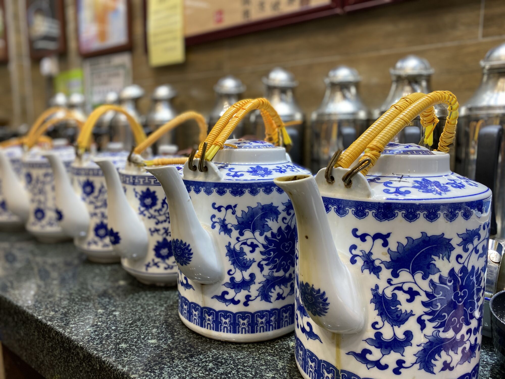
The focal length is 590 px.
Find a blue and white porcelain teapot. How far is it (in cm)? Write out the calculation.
Location: (234, 234)
Opposite edges: (230, 107), (238, 339)
Span in the image = sqrt((238 - 230)^2 + (339 - 107)^2) = 232 px
Physical span: about 21.8 cm
Depth = focal length * physical span / span in the image = 590 * 21.8 / 232 = 55.4 cm
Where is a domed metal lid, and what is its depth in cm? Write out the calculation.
Location: (411, 66)
Opposite edges: (389, 68), (430, 66)
Span in the image = sqrt((430 - 389)^2 + (68 - 66)^2) = 41 px
Physical span: about 4.9 cm
Depth = focal length * physical span / span in the image = 590 * 4.9 / 41 = 70.5 cm
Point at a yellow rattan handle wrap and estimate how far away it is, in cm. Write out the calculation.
Location: (409, 117)
Opposite edges: (359, 159), (457, 103)
Span in the image = sqrt((457 - 359)^2 + (159 - 103)^2) = 113 px
Physical span: about 9.1 cm
Depth = focal length * physical span / span in the image = 590 * 9.1 / 113 = 47.5 cm
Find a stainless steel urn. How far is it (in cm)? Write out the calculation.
Location: (336, 116)
Opposite edges: (316, 171), (352, 68)
Span in the image = sqrt((352 - 316)^2 + (171 - 68)^2) = 109 px
Physical span: about 14.3 cm
Depth = focal length * physical span / span in the image = 590 * 14.3 / 109 = 77.4 cm
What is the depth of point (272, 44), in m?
0.94
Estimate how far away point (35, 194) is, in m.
0.86
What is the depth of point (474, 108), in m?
0.64
